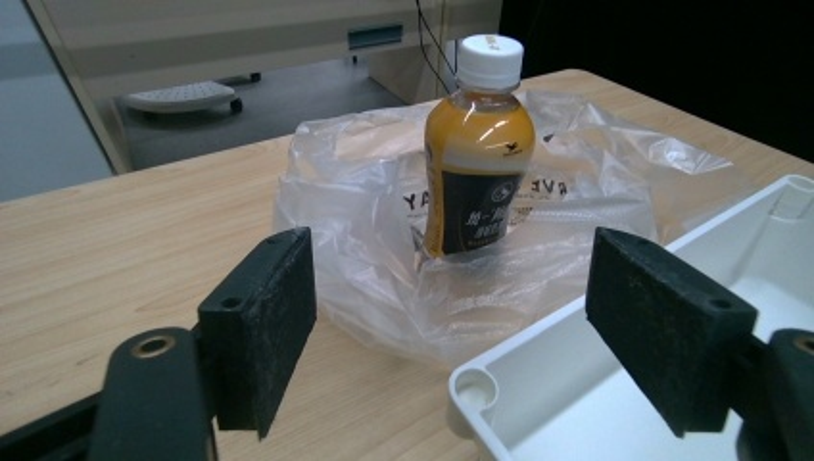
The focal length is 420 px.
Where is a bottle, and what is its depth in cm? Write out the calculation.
Location: (478, 129)
Opposite edges: (427, 145), (532, 145)
Size in the image = 532 − 427 = 105 px
True size ≈ 5.3 cm
Distance from the camera = focal length × true size ÷ size in the image = 420 × 5.3 ÷ 105 = 21.2 cm
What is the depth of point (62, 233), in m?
0.331
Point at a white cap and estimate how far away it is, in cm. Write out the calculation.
Location: (490, 52)
Opposite edges: (457, 58), (520, 64)
Size in the image = √((520 − 457)² + (64 − 58)²) = 63 px
True size ≈ 2.9 cm
Distance from the camera = focal length × true size ÷ size in the image = 420 × 2.9 ÷ 63 = 19.3 cm
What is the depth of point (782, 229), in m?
0.284
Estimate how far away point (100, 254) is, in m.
0.314
